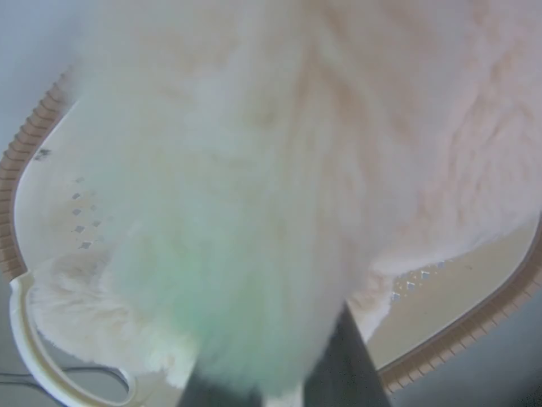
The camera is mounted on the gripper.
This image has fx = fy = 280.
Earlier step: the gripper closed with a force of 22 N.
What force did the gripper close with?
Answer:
22 N
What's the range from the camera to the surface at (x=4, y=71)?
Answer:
7.5in
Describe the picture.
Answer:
A close-up, blurry view of pale fluffy items over a cream perforated container with a ribbed rim, with dark gripper fingers at the bottom.
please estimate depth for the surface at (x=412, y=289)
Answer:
7.4in
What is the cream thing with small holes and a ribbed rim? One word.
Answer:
Basket
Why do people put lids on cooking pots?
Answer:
Lids trap heat and steam so food cooks faster.
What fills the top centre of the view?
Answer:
Pale fluffy plush material
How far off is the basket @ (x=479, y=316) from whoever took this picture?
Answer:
5.6in
